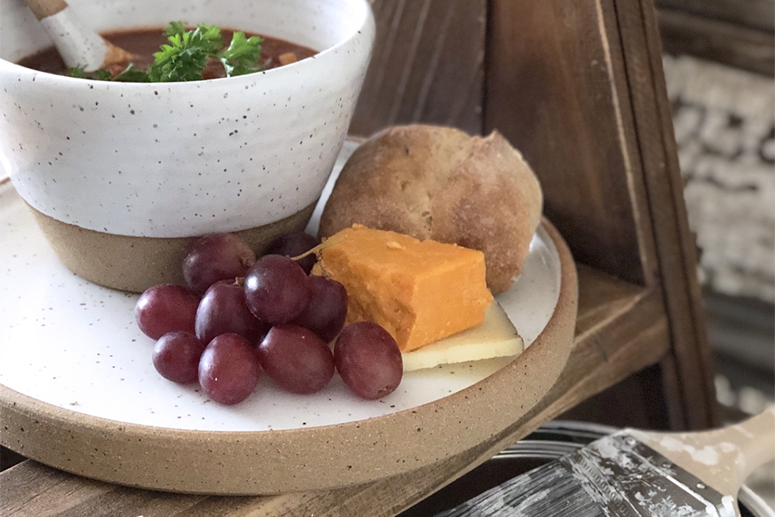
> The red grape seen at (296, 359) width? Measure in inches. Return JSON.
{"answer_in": 0.8}
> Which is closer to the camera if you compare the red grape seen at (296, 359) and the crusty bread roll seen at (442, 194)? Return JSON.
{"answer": "red grape"}
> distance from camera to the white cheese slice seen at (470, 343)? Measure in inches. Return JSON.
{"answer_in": 16.2}
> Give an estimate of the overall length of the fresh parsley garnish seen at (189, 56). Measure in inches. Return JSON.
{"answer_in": 2.7}
